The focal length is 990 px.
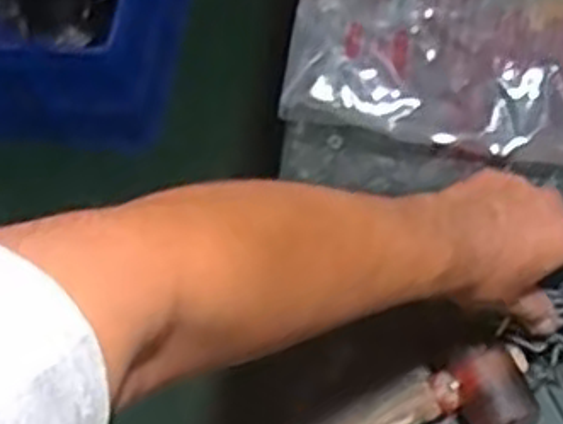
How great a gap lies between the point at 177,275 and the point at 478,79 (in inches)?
18.75

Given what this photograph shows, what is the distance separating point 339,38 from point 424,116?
3.58 inches

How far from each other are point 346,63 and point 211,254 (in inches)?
17.61

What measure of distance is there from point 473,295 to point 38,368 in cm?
34.9

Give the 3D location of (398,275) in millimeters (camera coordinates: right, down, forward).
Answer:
(59, 31, 494)

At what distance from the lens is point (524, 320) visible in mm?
640

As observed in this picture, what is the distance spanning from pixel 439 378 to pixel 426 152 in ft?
0.720

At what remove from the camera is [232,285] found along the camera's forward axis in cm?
37.9

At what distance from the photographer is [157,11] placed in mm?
1761

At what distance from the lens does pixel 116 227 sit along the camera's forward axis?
369 mm

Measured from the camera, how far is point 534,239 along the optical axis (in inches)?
23.23

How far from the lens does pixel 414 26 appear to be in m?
0.783

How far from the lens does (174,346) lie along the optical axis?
1.272ft

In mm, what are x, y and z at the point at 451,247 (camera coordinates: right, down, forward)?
(93, 19, 536)

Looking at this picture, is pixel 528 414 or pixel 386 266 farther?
pixel 528 414

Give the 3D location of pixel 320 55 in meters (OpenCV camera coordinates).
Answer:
(0.032, -0.123, 0.797)

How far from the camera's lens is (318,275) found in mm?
428

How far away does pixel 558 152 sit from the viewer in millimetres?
750

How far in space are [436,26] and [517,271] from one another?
0.265m
